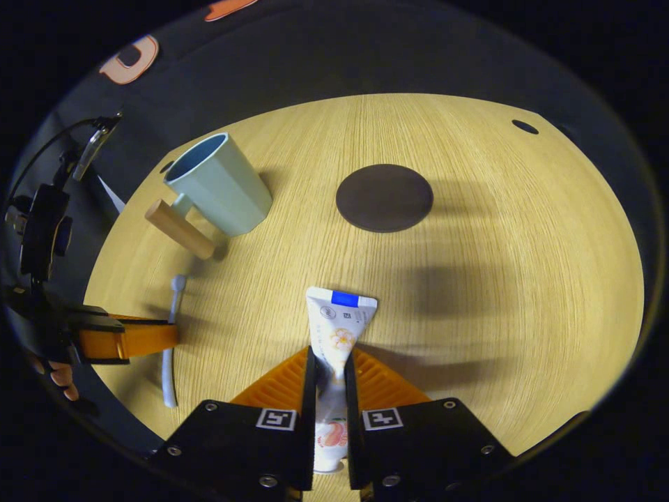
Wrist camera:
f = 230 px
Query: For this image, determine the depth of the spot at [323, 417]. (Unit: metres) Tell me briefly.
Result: Measured from the camera, the spot at [323, 417] is 0.091 m away.
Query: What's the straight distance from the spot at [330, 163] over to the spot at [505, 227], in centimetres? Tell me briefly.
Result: Going straight from the spot at [330, 163] to the spot at [505, 227] covers 18.5 cm.
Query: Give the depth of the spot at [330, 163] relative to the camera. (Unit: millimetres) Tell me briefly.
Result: The spot at [330, 163] is at a depth of 223 mm.
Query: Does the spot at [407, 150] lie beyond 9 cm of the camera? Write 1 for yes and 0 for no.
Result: 1
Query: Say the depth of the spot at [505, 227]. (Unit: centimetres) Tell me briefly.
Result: The spot at [505, 227] is at a depth of 14.1 cm.
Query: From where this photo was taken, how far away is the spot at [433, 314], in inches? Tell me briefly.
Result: Along the camera's viewing axis, the spot at [433, 314] is 4.9 in out.
